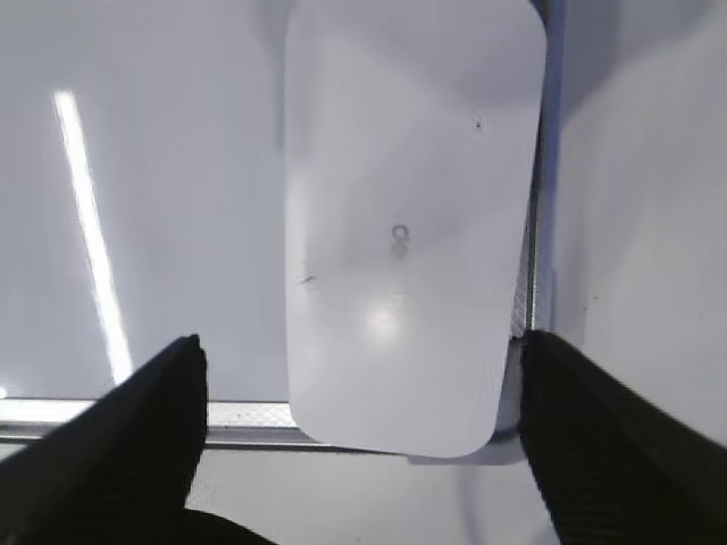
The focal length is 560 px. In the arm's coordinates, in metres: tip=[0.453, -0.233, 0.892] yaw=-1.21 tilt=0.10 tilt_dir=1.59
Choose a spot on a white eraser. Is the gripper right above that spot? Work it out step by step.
White eraser: pixel (409, 216)
Going straight down, the gripper lands at: (369, 304)
Error right in the image: about 0.010 m
Error up in the image: about 0.025 m
Image right, in the arm's axes = (cos(yaw), sin(yaw)) = (cos(-1.21), sin(-1.21)) = (0.353, -0.936)
Image up, in the arm's axes = (-sin(yaw), cos(yaw)) = (0.936, 0.353)
Move = error right * image right + error up * image up = 0.010 * (0.353, -0.936) + 0.025 * (0.936, 0.353) = (0.027, -0.001) m
New position = tip + move = (0.453, -0.233) + (0.027, -0.001) = (0.480, -0.234) m
Length of the move = sqrt(0.027^2 + (-0.001)^2) = 0.027 m
Lined up (within 0.02 m)? 0.027 >= 0.02, so no
